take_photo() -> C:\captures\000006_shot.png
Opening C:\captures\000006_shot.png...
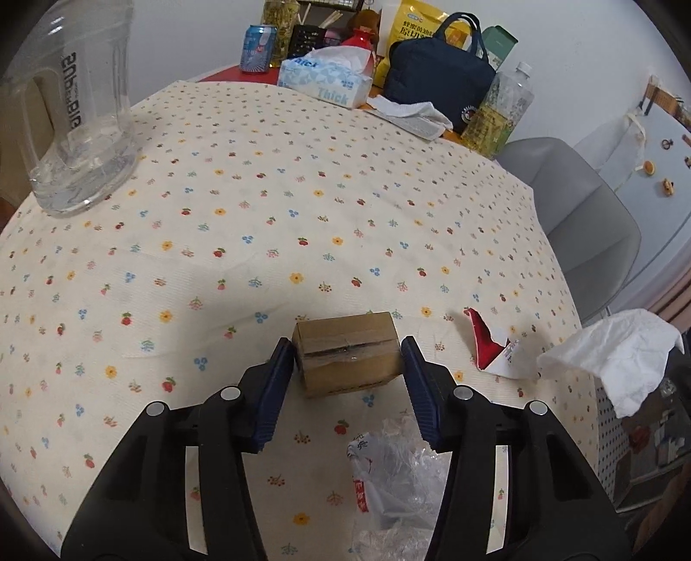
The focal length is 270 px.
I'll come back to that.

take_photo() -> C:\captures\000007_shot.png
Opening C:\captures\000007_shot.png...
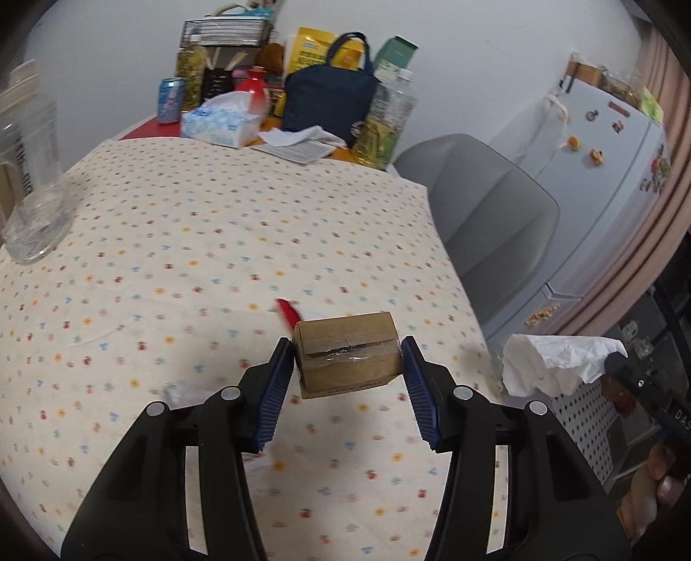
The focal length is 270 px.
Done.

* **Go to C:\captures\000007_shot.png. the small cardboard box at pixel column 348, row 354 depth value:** 110 mm
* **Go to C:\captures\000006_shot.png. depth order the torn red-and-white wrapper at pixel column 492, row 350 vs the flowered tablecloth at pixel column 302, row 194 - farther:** the flowered tablecloth
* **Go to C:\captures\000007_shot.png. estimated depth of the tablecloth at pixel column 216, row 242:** 257 mm
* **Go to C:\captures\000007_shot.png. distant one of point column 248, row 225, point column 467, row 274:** point column 467, row 274
